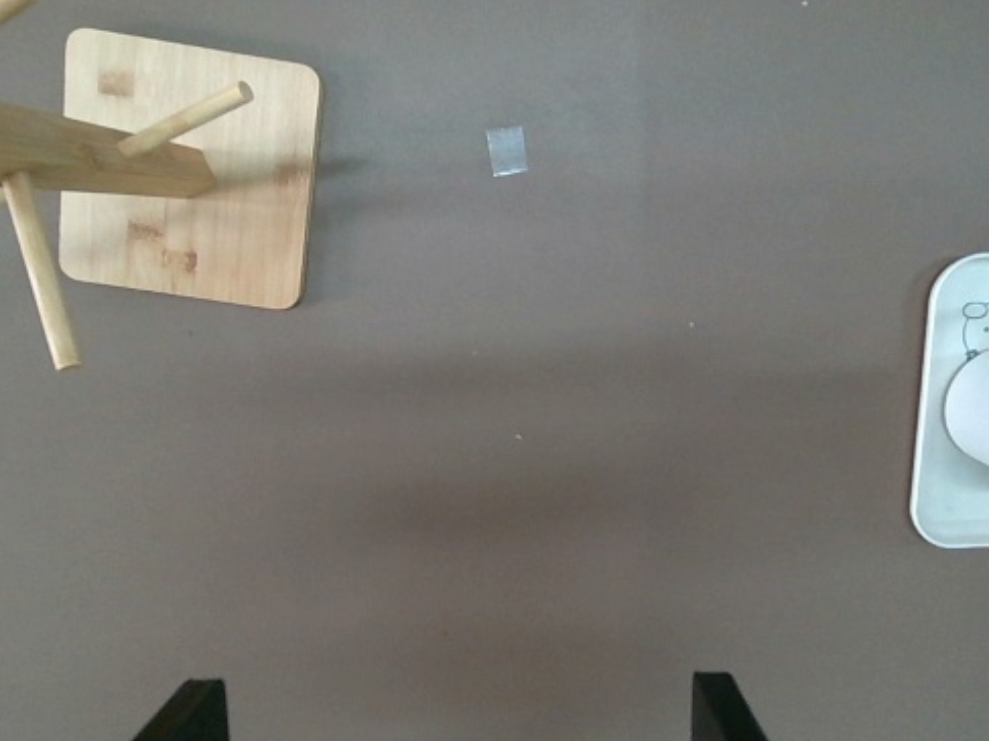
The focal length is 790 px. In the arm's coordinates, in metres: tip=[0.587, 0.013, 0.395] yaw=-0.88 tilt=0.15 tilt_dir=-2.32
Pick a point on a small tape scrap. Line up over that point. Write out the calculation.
Small tape scrap: at (504, 143)
Going straight down, the gripper lands at: (488, 352)
Offset right in the picture ≈ 0.015 m
Offset up in the picture ≈ 0.141 m
Picture right, in the arm's axes = (cos(yaw), sin(yaw)) = (cos(-0.88), sin(-0.88)) = (0.637, -0.771)
Picture up, in the arm's axes = (-sin(yaw), cos(yaw)) = (0.771, 0.637)
Move = offset right × picture right + offset up × picture up = 0.015 × (0.637, -0.771) + 0.141 × (0.771, 0.637) = (0.118, 0.078) m
Target = tip + move = (0.587, 0.013) + (0.118, 0.078) = (0.705, 0.091) m
Distance to move = √(0.118² + 0.078²) = 0.141 m
Lined up already (within 0.02 m)? 0.141 ≥ 0.02, so no
